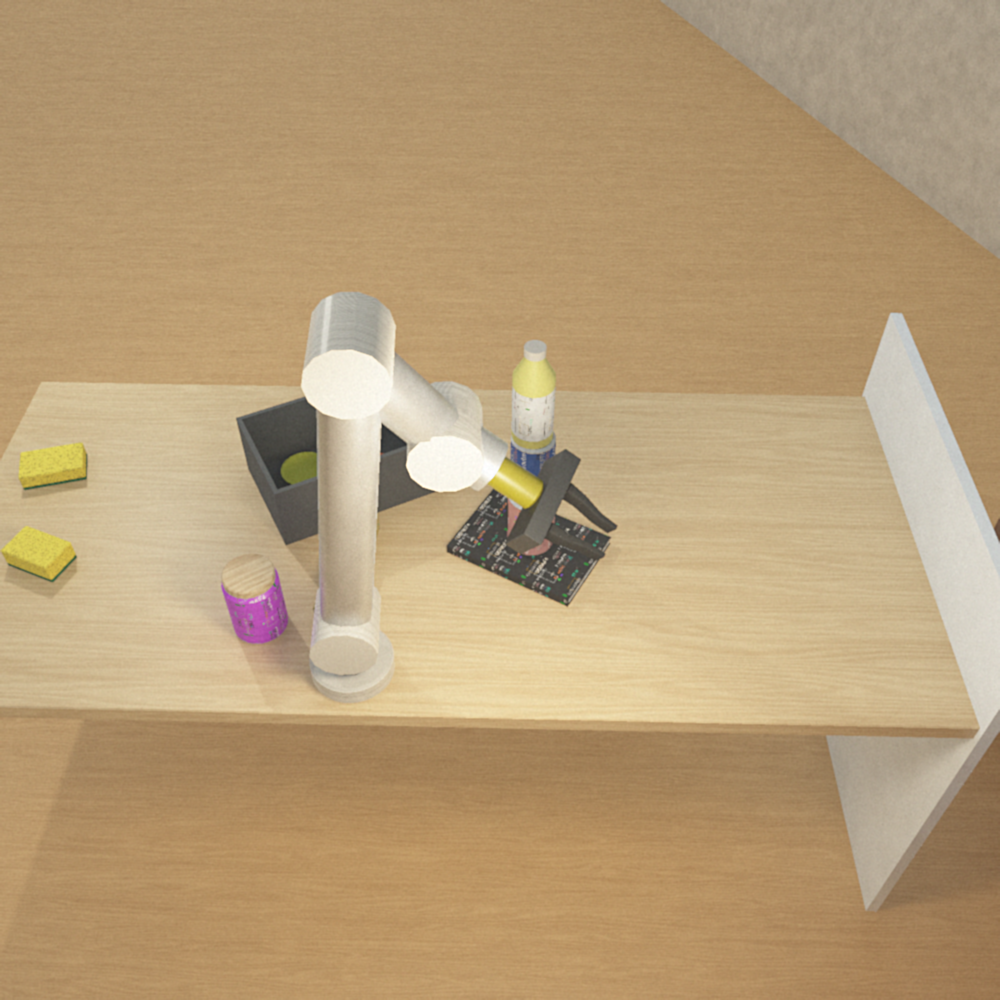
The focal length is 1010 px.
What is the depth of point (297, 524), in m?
1.636
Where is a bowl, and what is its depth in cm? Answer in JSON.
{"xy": [300, 467], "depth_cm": 177.2}
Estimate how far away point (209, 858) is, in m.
1.927
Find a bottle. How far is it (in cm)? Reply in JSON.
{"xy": [533, 398], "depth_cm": 138.6}
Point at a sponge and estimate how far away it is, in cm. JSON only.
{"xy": [53, 466], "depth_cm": 173.8}
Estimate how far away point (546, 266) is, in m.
3.318
